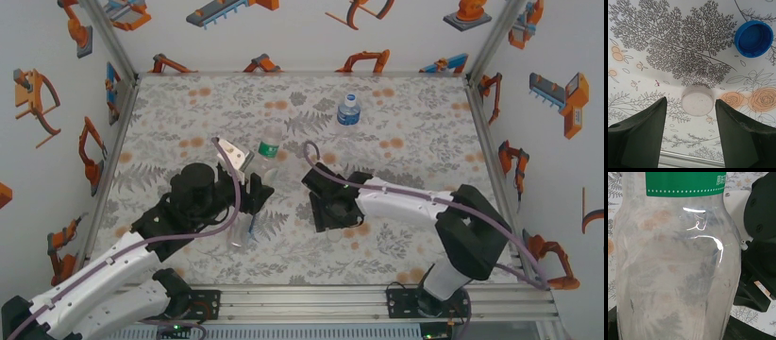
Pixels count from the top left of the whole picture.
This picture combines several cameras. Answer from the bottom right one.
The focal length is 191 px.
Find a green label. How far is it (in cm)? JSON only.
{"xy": [679, 177], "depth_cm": 5.9}
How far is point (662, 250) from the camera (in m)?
0.070
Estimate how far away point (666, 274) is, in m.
0.073
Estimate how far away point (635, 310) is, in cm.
8.3
